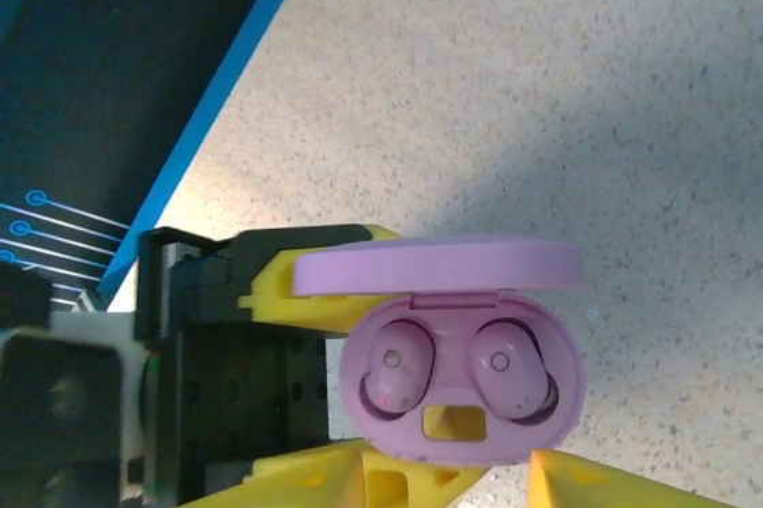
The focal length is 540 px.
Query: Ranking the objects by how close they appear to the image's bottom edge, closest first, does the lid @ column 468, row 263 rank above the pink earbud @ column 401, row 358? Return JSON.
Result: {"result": "no"}
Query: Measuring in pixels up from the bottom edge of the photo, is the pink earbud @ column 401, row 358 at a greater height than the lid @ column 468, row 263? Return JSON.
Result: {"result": "no"}
